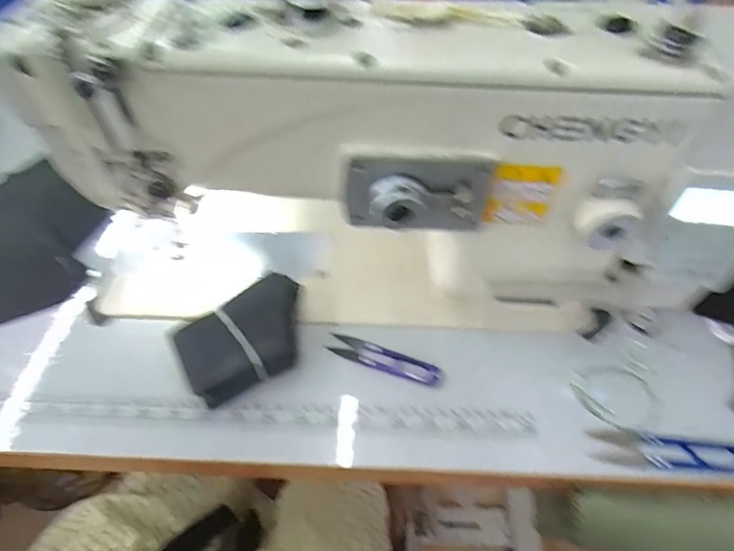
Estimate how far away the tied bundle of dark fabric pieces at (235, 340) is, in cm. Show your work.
Edge pixels: (178, 358), (299, 284)
Actual size: about 12.0 cm
Apparent size = sqrt((299 - 178)^2 + (358 - 284)^2) = 142 px
Focal length: about 450 px
Depth = focal length * actual size / apparent size = 450 * 12.0 / 142 = 38.0 cm
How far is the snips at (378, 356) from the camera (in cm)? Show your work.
Edge pixels: (331, 334), (443, 375)
Actual size: about 10.2 cm
Apparent size = sqrt((443 - 331)^2 + (375 - 334)^2) = 119 px
Depth = focal length * actual size / apparent size = 450 * 10.2 / 119 = 38.6 cm
